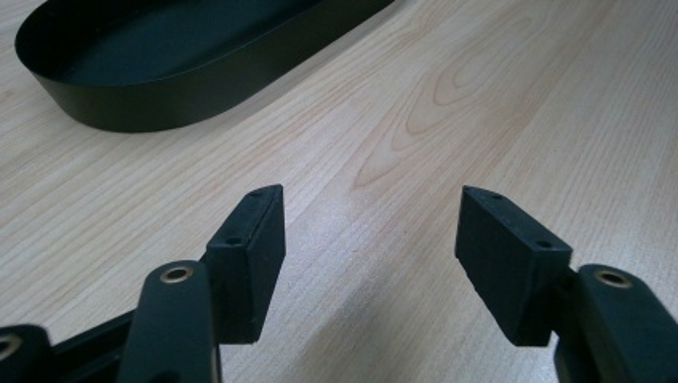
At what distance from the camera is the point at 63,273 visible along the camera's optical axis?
5.60 inches

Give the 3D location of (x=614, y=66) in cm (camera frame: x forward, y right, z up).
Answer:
(21.3, 17.0, 7.8)

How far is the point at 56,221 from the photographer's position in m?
0.158

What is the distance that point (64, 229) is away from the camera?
0.156 m

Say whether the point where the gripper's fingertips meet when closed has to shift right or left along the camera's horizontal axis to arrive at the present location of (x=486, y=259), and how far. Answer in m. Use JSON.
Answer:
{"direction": "right", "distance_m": 0.027}

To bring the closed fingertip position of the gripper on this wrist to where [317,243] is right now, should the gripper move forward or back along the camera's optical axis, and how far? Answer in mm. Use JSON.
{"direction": "forward", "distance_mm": 33}

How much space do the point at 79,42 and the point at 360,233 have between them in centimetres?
24.6

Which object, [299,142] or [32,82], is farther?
[32,82]

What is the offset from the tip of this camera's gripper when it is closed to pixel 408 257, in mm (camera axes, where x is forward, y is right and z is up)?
(28, 19, -19)

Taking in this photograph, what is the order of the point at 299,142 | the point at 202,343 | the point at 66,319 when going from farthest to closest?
the point at 299,142, the point at 66,319, the point at 202,343

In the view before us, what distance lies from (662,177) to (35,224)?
0.291 meters

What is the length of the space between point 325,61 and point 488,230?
0.584ft

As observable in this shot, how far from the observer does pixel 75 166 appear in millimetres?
179

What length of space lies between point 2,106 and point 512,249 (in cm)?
28.8

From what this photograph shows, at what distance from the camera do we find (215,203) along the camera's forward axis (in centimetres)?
16.1

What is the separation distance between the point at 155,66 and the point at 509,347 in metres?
0.251

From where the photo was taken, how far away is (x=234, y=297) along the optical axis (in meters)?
0.072

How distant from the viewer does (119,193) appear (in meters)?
0.167

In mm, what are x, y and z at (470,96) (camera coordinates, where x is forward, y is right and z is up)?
(200, 76, 55)

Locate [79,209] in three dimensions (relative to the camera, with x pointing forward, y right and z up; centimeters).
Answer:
(16.2, -12.3, -0.8)

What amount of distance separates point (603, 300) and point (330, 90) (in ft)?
0.583

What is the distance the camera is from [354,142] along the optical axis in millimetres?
182

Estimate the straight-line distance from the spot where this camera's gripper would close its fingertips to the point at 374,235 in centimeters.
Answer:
3.7

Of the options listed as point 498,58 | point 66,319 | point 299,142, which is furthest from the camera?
point 498,58

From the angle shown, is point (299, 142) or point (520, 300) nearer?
point (520, 300)

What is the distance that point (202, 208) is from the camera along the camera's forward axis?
6.30 inches

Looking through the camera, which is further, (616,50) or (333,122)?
(616,50)
